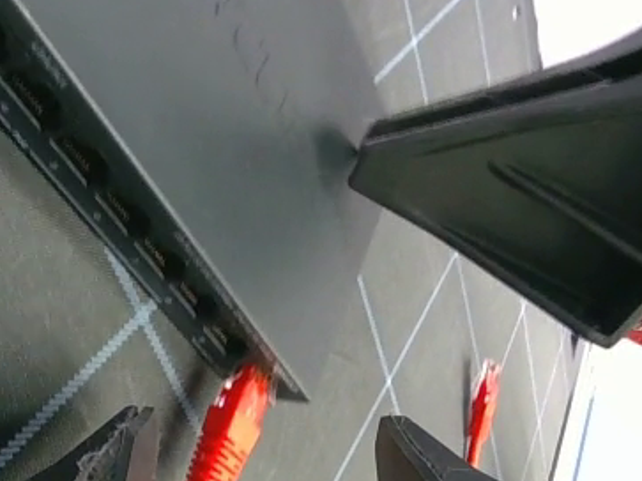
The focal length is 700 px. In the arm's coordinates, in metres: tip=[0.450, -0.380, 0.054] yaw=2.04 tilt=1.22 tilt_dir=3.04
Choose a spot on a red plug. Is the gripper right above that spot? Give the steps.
Red plug: pixel (234, 421)
Going straight down, the gripper lands at: (142, 412)
Gap right in the image ≈ 0.016 m
Gap up in the image ≈ -0.002 m
Image right, in the arm's axes = (cos(yaw), sin(yaw)) = (cos(2.04), sin(2.04)) = (-0.452, 0.892)
Image up, in the arm's axes = (-sin(yaw), cos(yaw)) = (-0.892, -0.452)
Move = gap right × image right + gap up × image up = 0.016 × (-0.452, 0.892) + (-0.002) × (-0.892, -0.452) = (-0.005, 0.015) m
New position = tip + move = (0.450, -0.380) + (-0.005, 0.015) = (0.445, -0.365) m
Length of the move = √((-0.005)² + 0.015²) = 0.016 m
Lined up (within 0.02 m)? 0.016 < 0.02, so yes
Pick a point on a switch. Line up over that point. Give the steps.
Switch: pixel (156, 85)
Going straight down, the gripper lands at: (142, 412)
Gap right in the image ≈ -0.026 m (measured parallel to the ground, though from here the point appears right of the landing spot)
Gap up in the image ≈ 0.066 m
Image right, in the arm's axes = (cos(yaw), sin(yaw)) = (cos(2.04), sin(2.04)) = (-0.452, 0.892)
Image up, in the arm's axes = (-sin(yaw), cos(yaw)) = (-0.892, -0.452)
Move = gap right × image right + gap up × image up = -0.026 × (-0.452, 0.892) + 0.066 × (-0.892, -0.452) = (-0.047, -0.053) m
New position = tip + move = (0.450, -0.380) + (-0.047, -0.053) = (0.403, -0.433) m
Length of the move = √((-0.047)² + (-0.053)²) = 0.071 m
Lined up before moving (within 0.02 m)? 0.071 ≥ 0.02, so no
